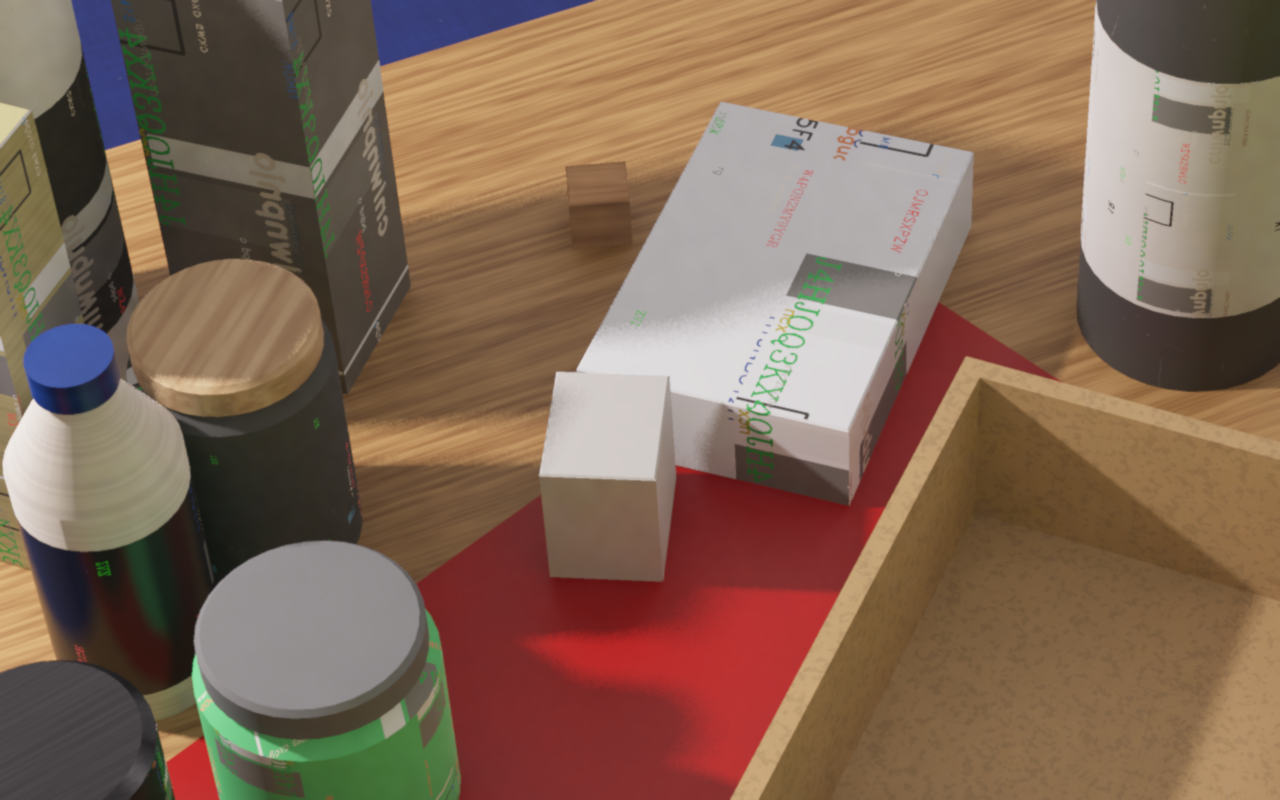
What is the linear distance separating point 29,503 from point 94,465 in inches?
1.12

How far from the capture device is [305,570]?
1059 mm

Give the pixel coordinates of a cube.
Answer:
(599,205)

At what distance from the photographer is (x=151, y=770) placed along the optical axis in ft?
3.25

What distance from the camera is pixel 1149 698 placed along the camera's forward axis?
1.12 meters

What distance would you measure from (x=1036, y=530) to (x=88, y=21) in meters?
1.40

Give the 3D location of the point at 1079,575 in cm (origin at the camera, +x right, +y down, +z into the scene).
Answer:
(16.1, 6.4, 116.2)

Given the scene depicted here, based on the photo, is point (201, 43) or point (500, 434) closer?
point (201, 43)

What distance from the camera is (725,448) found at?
1.20 metres

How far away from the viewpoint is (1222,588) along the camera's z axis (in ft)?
3.79

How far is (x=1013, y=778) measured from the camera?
1099 mm

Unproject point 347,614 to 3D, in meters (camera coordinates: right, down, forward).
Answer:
(-0.096, 0.071, 1.044)

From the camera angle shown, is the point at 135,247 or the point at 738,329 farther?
the point at 135,247

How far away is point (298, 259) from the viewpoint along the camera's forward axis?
1204 millimetres

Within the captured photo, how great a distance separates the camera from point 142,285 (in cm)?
130.3

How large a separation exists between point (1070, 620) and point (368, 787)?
10.66 inches

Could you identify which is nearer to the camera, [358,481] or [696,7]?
[358,481]

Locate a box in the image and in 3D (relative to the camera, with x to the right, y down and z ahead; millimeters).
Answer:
[789, 294], at (58, -41, 1218)

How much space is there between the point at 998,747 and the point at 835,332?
182 millimetres
